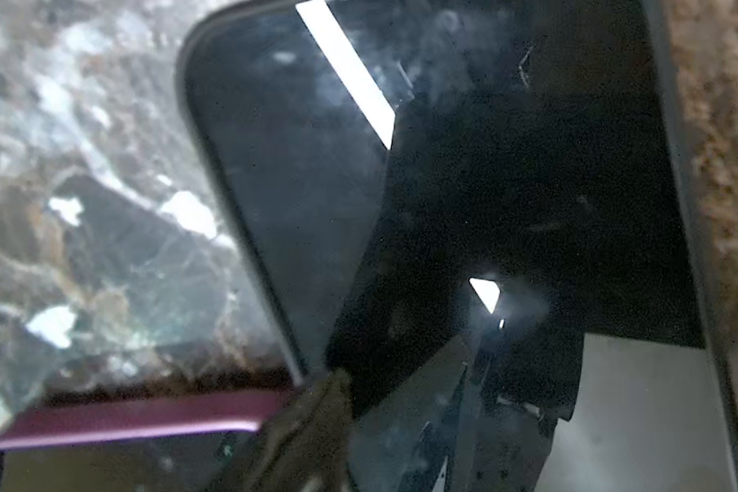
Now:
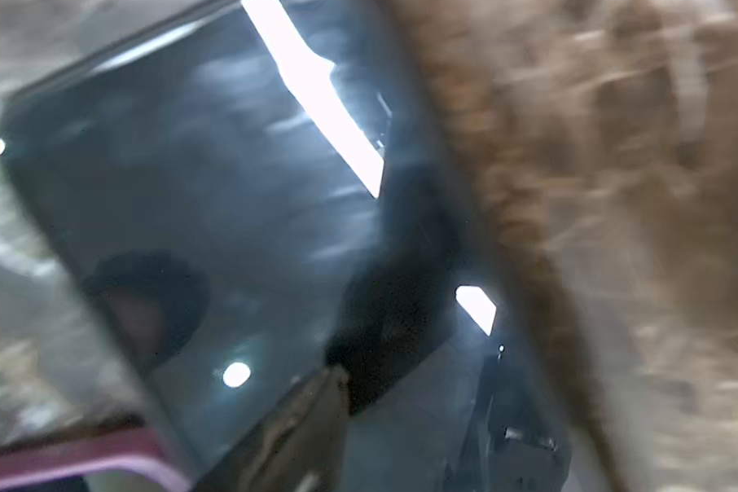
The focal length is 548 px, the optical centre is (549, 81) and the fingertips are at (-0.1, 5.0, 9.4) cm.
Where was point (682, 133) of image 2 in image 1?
out of view
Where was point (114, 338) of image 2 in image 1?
[258, 289]
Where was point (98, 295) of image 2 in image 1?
[251, 240]
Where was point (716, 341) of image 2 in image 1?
out of view
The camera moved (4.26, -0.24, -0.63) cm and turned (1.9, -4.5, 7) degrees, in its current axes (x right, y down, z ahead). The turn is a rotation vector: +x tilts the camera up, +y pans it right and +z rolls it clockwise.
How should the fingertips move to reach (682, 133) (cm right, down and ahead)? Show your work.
Same point in image 1: out of view, so can't triangulate
Estimated depth: about 9.2 cm
Right of the camera = (x - centre x) * depth / focal length = (682 - 549) * 9.2 / 548 = 2.2 cm
Down from the camera = (y - centre y) * depth / focal length = (133 - 81) * 9.2 / 548 = 0.9 cm
Offset = (right, down, depth) - fingertips = (2.2, 0.9, 9.2) - (-0.1, 5.0, 9.4) = (2.3, -4.1, -0.2) cm
Between the fingers? no
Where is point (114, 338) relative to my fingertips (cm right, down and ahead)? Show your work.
Same point in image 1: (258, 289)
Lens distortion: small
Without the rotation = (258, 289) rotated by (-1.9, 4.5, -7) degrees = (335, 333)
Parallax in x = 335 - 114 = 221 px
Pixels from centre = 335 - 549 = -214 px
Depth = (focal length * move right - pixels from centre * move ahead) / parallax = (548 * 4.26 - (-214) * (-0.63)) / 221 = (2334.48 - 134.82) / 221 = 2199.66 / 221 = 10.0 cm
Right of the camera: about -7.9 cm
Down from the camera: about 4.4 cm
Offset = (right, down, depth) - fingertips = (-7.9, 4.4, 10.0) - (-0.1, 5.0, 9.4) = (-7.8, -0.6, 0.6) cm
Between the fingers? no
